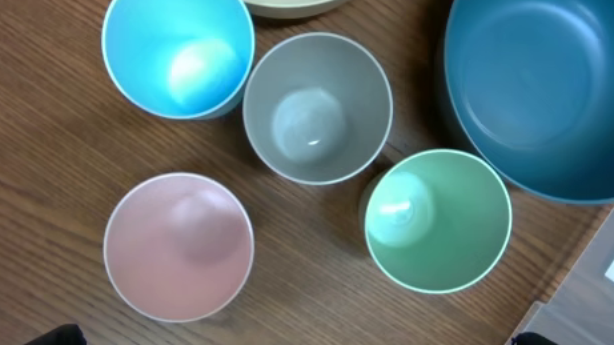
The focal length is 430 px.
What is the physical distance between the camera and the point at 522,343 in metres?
0.090

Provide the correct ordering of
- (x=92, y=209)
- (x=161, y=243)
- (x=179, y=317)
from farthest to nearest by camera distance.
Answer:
1. (x=92, y=209)
2. (x=161, y=243)
3. (x=179, y=317)

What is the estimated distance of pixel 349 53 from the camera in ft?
0.761

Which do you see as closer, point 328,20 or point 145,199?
point 145,199

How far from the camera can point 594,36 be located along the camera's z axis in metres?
0.312

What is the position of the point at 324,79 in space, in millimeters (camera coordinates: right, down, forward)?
(11, -60, 283)

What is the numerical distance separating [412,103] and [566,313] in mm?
191

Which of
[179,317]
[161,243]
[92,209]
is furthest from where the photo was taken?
[92,209]

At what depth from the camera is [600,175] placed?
0.281 m

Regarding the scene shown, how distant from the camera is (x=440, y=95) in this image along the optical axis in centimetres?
26.8

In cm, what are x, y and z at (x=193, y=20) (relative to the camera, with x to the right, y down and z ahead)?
(-7.1, -9.4, 27.3)

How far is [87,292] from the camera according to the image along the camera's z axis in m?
0.298

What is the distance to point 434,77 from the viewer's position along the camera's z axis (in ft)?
0.929

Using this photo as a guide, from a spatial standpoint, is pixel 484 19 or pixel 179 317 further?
pixel 484 19

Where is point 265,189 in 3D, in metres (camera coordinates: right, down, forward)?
(-0.029, 0.012, 0.304)

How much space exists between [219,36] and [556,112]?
0.243 metres

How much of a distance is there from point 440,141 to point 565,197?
0.294 feet

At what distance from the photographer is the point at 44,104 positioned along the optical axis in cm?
29.7

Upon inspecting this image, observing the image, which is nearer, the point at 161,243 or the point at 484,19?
the point at 161,243

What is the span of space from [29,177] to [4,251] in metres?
0.055

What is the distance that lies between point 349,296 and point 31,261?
22.5 cm

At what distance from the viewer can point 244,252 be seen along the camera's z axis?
238mm

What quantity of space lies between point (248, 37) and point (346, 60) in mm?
54
